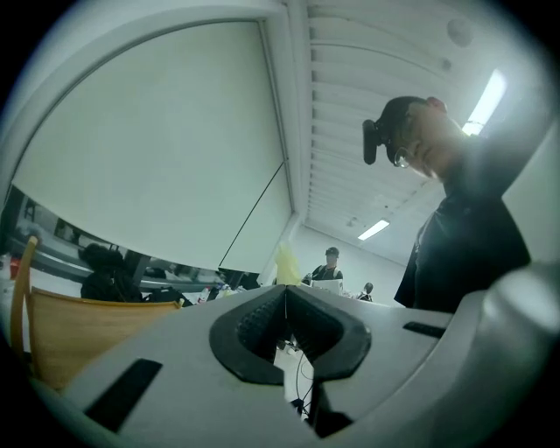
Operator: Out of the surface at (284, 209) and the surface at (250, 114), which one is the farther away?
Robot: The surface at (284, 209).
Operator: Based on this photo, what's the distance between the surface at (284, 209) and the surface at (394, 209) in inches?
Robot: ~87 inches.
Operator: What's the camera's distance to the surface at (394, 209) in inches?
Robot: ~82 inches.
Operator: Looking at this photo, what's the depth of the surface at (234, 156) in inches?
Robot: ~41 inches.
